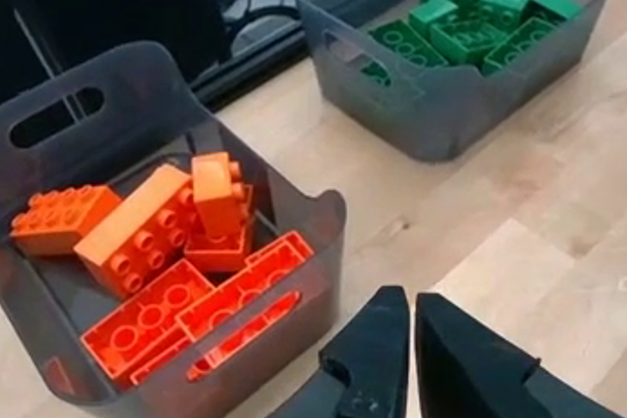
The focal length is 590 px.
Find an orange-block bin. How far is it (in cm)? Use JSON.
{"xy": [136, 337], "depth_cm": 28.5}
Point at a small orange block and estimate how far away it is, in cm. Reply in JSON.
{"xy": [221, 192], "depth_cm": 29.7}
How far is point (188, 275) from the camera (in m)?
0.312
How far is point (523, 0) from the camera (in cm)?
40.0
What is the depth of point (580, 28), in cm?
38.2
